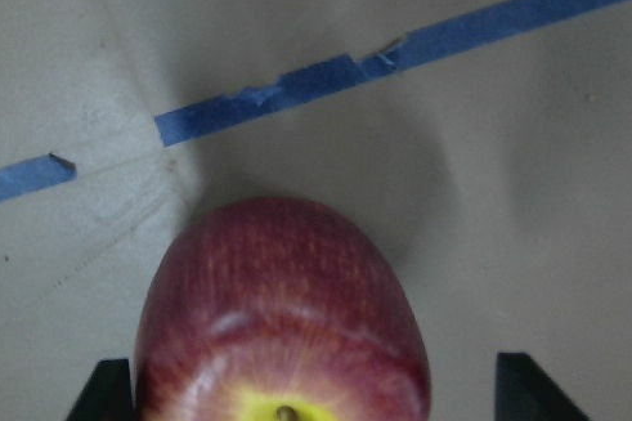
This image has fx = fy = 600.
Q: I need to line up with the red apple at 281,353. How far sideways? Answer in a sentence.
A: Lining my fingers up with the red apple at 281,353 takes a sideways move of 0.008 meters to the left.
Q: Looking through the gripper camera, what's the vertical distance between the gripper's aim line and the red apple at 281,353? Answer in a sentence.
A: Relative to where the jaws point in the wrist view, the red apple at 281,353 is 0.019 meters up.
